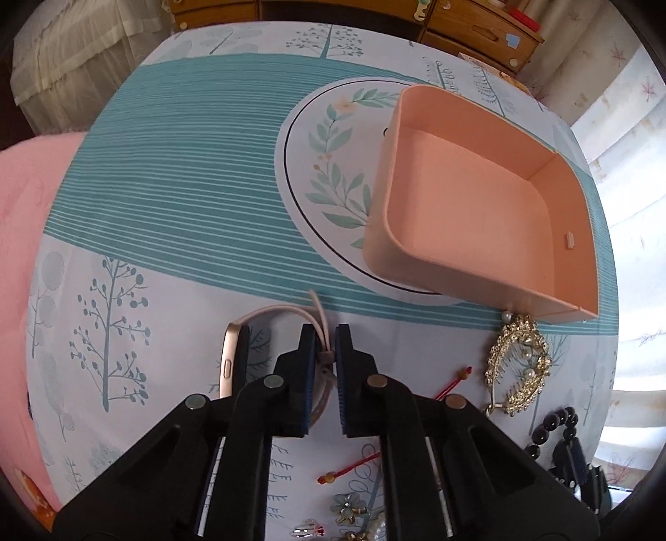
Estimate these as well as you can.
Operator: Does the gold watch @ (229, 358) lie beyond 0.23 m of the camera? (Y/N)
Robot: N.
Operator: Estimate the true distance between the gold watch @ (229, 358) and the point at (149, 145). Reply in plain English.
Robot: ~0.17 m
Operator: Out of the point at (149, 145) and the point at (369, 420), which is closer in? Reply in plain English.
Robot: The point at (369, 420) is the nearer one.
Operator: quick q: the point at (453, 72) farther from cam than the point at (261, 95)? (Y/N)
Robot: Y.
Operator: Along the viewing direction, how far away is the empty peach box @ (479, 208)? Reply in plain English.
Robot: About 0.16 m from the camera.
Operator: how far away is the point at (337, 250) from the empty peach box @ (479, 208)
Reply in plain English.
Robot: Straight line: 0.11 m.
Operator: Distance of the point at (518, 176) from camera < 0.4 m? (Y/N)
Robot: Y.
Operator: What is the depth value of the point at (475, 256)? Reply in plain English.
Robot: It's roughly 0.15 m from the lens.
